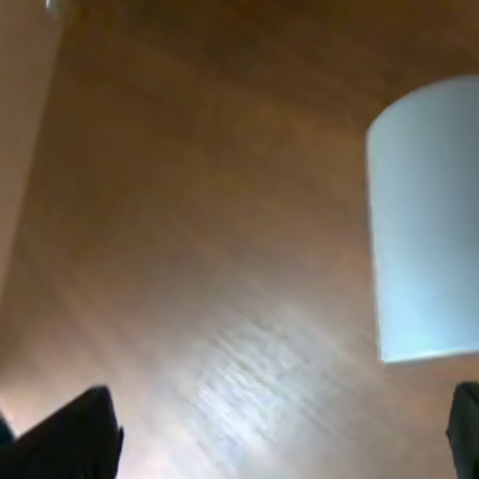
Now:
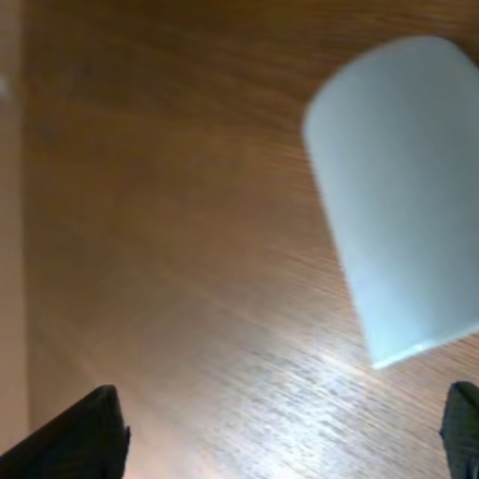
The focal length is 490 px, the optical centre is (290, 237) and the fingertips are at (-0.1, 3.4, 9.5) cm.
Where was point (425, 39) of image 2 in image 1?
out of view
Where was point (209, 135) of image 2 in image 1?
[260, 105]
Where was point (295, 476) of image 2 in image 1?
[264, 445]
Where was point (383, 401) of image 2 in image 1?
[373, 392]
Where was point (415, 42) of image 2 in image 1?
out of view
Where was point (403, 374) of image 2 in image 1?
[401, 373]
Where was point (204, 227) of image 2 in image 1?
[233, 191]
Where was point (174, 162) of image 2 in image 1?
[217, 122]
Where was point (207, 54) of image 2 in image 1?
[282, 28]
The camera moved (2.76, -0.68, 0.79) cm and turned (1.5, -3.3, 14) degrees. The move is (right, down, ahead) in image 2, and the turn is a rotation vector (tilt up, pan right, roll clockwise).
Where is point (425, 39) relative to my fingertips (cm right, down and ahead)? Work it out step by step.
Same point in image 1: out of view, so can't triangulate
Depth ≈ 17.4 cm
Right of the camera = (x − centre x) × depth / focal length = (425 − 290) × 17.4 / 490 = 4.8 cm
Down from the camera = (y − centre y) × depth / focal length = (39 − 237) × 17.4 / 490 = -7.0 cm
From the fingertips = (right, down, depth) − fingertips = (4.8, -7.0, 17.4) − (-0.1, 3.4, 9.5) = (4.9, -10.4, 7.9) cm
Between the fingers? no
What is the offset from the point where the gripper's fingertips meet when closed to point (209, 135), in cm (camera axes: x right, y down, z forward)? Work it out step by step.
Same point in image 1: (260, 105)
Lens distortion: small
Without the rotation = (260, 105) rotated by (-1.5, 3.3, -14) degrees = (259, 127)
Shift in x = 259 − 209 = 50 px
Pixels from centre = 259 − 290 = -31 px
Depth = (focal length × move right − pixels from centre × move ahead) / shift = (490 × 2.76 − (-31) × 0.79) / 50 = (1352.4 − (-24.49)) / 50 = 1376.89 / 50 = 27.5 cm
Right of the camera = (x − centre x) × depth / focal length = (209 − 290) × 27.5 / 490 = -4.5 cm
Down from the camera = (y − centre y) × depth / focal length = (135 − 237) × 27.5 / 490 = -5.7 cm
From the fingertips = (right, down, depth) − fingertips = (-4.5, -5.7, 27.5) − (-0.1, 3.4, 9.5) = (-4.4, -9.1, 18.0) cm
Between the fingers? no
